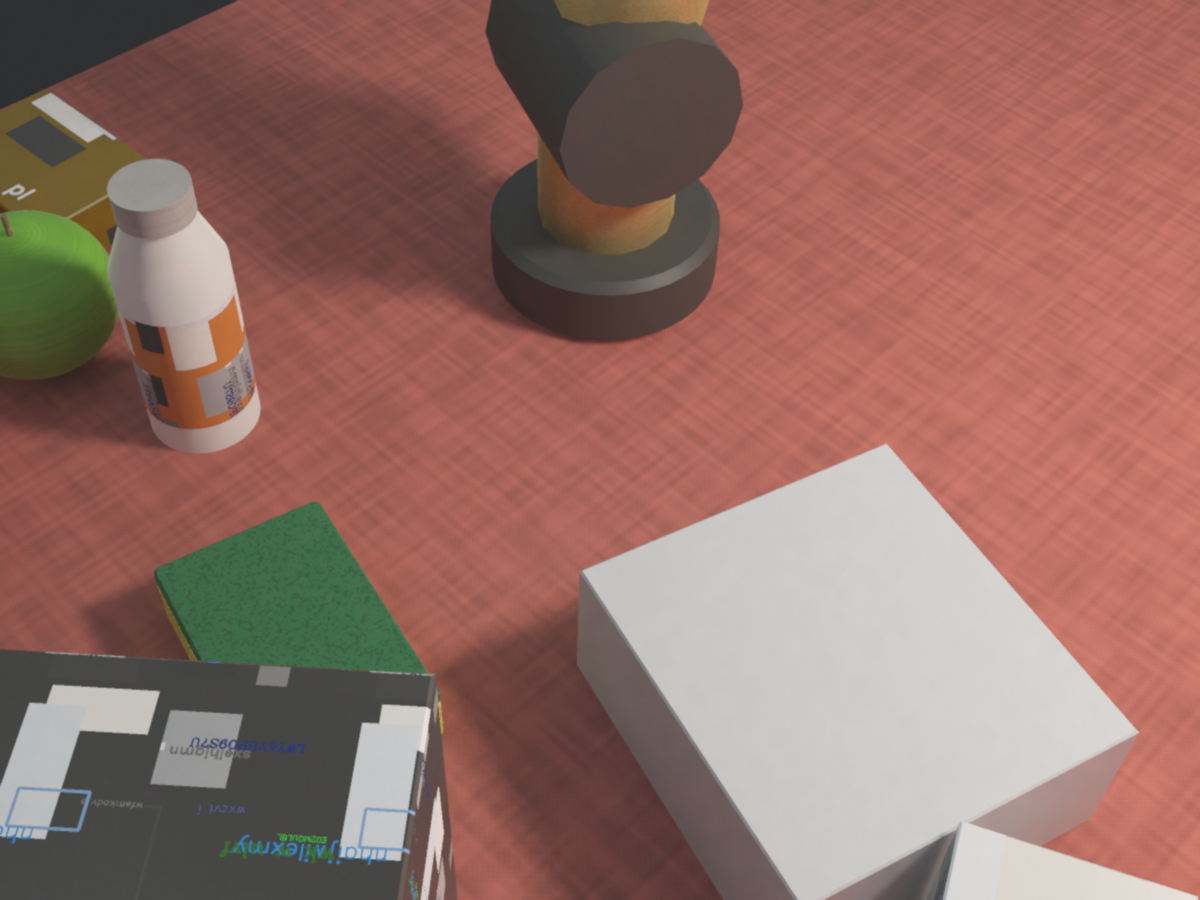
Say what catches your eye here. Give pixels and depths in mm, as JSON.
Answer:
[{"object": "box", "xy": [841, 689], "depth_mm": 493}]

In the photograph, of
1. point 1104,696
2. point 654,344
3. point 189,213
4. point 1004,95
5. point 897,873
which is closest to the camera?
point 897,873

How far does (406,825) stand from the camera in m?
0.283

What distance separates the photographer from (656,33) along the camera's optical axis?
0.579 m

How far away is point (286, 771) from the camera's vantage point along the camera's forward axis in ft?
0.949

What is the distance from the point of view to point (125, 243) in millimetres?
560

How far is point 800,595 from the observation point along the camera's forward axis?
0.518 meters

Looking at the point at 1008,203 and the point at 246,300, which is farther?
the point at 1008,203

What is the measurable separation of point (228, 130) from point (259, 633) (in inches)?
13.17

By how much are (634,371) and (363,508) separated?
13.7cm

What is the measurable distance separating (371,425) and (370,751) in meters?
0.362

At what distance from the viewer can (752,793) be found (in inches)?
18.41

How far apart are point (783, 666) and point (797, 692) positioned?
1.1 centimetres

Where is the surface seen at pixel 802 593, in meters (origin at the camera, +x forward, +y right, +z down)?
(0.518, 0.069, 0.049)

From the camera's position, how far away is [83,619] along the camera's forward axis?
57.5 centimetres

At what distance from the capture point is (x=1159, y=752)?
549mm

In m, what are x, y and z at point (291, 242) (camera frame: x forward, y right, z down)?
(0.719, -0.146, -0.098)

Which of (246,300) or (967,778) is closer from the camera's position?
(967,778)
